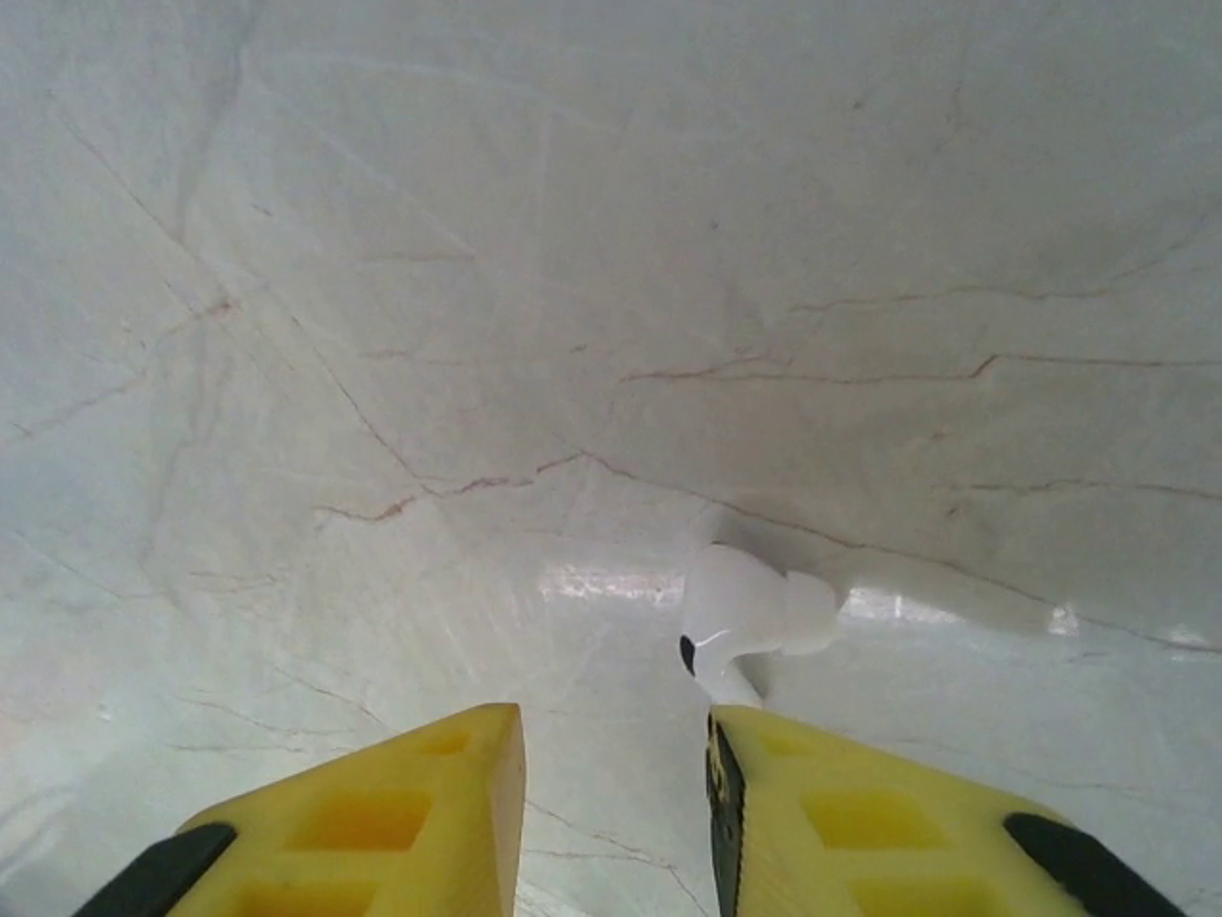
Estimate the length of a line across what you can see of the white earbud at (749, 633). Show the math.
Real span ≈ 2.0 cm
Edge pixels: (682, 609), (806, 654)
Span in the image = √((806 − 682)² + (654 − 609)²) = 132 px
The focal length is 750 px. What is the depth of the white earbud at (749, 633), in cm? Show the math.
Depth = focal length × real span / span in the image = 750 × 2.0 / 132 = 11.4 cm
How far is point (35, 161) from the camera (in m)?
0.16
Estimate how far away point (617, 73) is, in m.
0.10
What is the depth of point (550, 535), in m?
0.13
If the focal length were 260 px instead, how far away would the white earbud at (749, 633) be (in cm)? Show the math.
Depth = focal length × real span / span in the image = 260 × 2.0 / 132 = 3.9 cm
